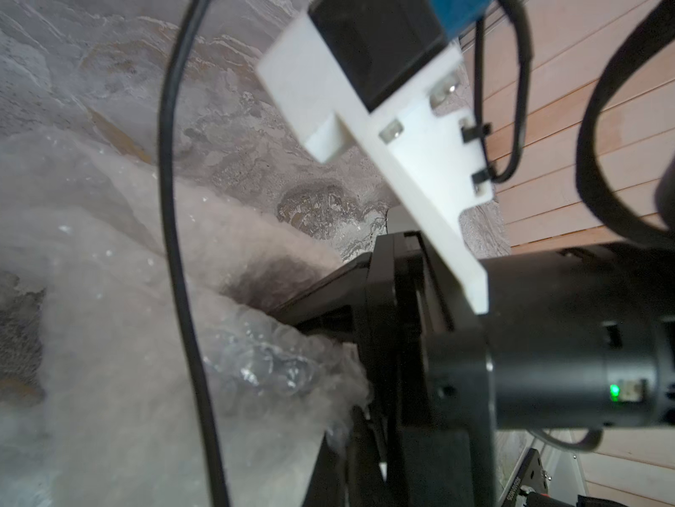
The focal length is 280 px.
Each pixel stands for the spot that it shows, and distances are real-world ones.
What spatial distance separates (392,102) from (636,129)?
644 millimetres

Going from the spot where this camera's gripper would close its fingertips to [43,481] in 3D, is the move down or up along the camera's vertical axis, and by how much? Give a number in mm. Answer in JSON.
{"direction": "down", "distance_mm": 43}

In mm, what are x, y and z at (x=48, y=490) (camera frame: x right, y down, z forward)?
(-129, 99, 129)

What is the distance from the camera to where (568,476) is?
1.643 ft

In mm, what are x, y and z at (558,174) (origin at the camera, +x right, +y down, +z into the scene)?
(433, -144, 542)

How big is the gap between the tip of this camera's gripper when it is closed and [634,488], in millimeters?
773

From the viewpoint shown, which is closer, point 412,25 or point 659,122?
point 412,25

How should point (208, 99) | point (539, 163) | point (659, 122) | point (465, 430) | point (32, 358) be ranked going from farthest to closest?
1. point (539, 163)
2. point (659, 122)
3. point (208, 99)
4. point (32, 358)
5. point (465, 430)

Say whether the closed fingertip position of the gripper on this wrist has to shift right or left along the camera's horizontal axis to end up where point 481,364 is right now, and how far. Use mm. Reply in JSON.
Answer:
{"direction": "right", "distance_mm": 28}

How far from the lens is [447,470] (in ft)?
0.210

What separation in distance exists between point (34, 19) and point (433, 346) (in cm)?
24.9

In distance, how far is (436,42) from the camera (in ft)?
0.226

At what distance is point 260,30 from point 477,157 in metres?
0.253

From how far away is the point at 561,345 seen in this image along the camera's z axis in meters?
0.076

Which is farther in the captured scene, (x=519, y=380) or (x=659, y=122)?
(x=659, y=122)

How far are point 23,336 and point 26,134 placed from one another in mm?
94

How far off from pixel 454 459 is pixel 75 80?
9.53 inches

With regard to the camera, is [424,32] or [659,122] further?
[659,122]

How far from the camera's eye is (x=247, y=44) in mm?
243

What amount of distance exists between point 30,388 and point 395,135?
18.6 cm

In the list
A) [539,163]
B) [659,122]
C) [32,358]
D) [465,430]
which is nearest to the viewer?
[465,430]

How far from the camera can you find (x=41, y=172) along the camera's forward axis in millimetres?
149

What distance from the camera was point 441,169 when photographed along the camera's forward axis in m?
0.086

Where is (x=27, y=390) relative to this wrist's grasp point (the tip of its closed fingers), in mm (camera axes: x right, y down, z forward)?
(-143, 6, 37)

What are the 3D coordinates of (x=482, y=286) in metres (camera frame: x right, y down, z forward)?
(0.040, 0.009, 0.077)

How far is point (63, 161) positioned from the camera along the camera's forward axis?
0.508ft

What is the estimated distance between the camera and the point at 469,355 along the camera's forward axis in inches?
2.37
